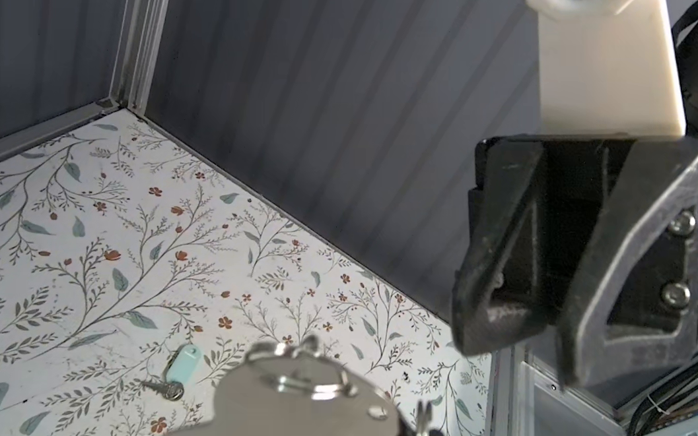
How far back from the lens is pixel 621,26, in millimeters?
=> Approximately 128 millimeters.
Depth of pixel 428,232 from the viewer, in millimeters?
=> It's 730 millimeters away.
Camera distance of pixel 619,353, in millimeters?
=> Depth: 111 millimeters.
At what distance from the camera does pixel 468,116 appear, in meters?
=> The camera is 0.610 meters from pixel 468,116.
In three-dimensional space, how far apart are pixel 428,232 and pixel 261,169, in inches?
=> approx 11.9 inches
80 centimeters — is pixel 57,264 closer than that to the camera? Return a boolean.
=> true
